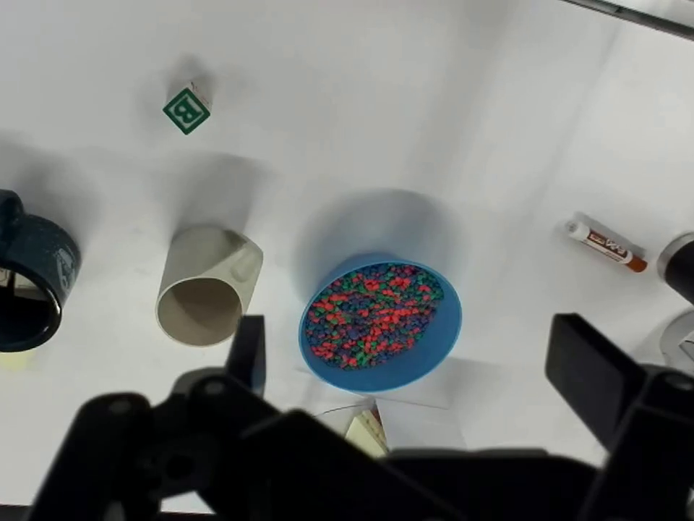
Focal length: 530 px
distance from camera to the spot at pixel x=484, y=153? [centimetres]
Approximately 54.2 cm.
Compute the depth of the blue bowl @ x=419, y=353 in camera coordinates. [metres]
The camera is 0.614 m from the blue bowl @ x=419, y=353.
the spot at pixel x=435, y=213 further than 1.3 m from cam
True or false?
false
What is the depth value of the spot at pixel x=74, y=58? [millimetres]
Estimated at 431 mm.
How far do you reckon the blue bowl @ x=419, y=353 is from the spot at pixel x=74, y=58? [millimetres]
Around 454 mm.
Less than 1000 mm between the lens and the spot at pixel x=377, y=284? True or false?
true
